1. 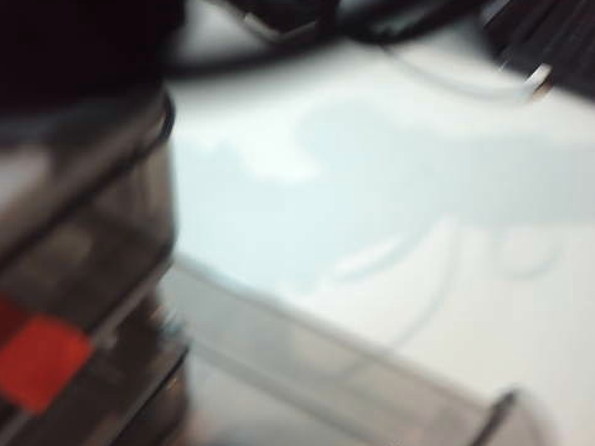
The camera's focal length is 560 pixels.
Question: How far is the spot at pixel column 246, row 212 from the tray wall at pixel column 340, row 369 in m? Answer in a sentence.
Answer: Between the spot at pixel column 246, row 212 and the tray wall at pixel column 340, row 369, the distance is 0.114 m.

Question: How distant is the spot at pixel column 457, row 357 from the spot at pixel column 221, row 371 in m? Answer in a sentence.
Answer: The direct distance between the spot at pixel column 221, row 371 and the spot at pixel column 457, row 357 works out to 0.114 m.

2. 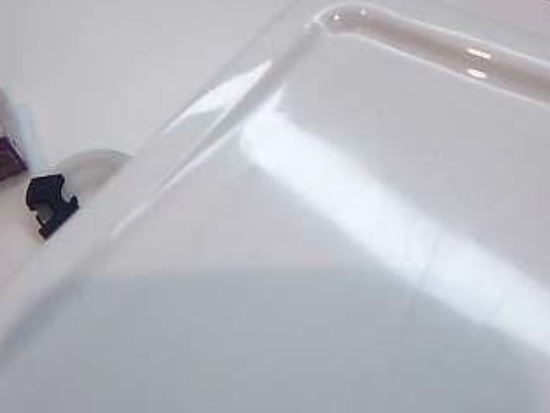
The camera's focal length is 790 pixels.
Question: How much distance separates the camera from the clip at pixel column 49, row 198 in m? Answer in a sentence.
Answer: The z-distance from the camera to the clip at pixel column 49, row 198 is 0.346 m.

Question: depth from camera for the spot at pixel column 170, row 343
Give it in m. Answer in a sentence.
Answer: The spot at pixel column 170, row 343 lies at roughly 0.299 m from the camera.

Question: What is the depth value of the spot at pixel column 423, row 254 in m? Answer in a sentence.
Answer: The distance from the camera to the spot at pixel column 423, row 254 is 0.305 m.

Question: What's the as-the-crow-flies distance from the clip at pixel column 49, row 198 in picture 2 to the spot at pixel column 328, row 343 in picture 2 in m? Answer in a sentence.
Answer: distance from the clip at pixel column 49, row 198 in picture 2 to the spot at pixel column 328, row 343 in picture 2 is roughly 0.140 m

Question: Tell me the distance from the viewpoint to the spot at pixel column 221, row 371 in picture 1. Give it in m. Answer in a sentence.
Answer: From where the picture was taken, the spot at pixel column 221, row 371 in picture 1 is about 0.257 m away.

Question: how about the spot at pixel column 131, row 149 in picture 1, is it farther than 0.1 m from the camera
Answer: yes

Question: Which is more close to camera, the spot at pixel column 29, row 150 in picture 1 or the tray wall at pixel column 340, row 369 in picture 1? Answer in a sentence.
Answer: Of the spot at pixel column 29, row 150 in picture 1 and the tray wall at pixel column 340, row 369 in picture 1, nearest the camera position is the spot at pixel column 29, row 150 in picture 1.

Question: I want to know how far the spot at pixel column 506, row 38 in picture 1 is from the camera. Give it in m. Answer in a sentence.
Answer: The camera is separated from the spot at pixel column 506, row 38 in picture 1 by 0.456 m.

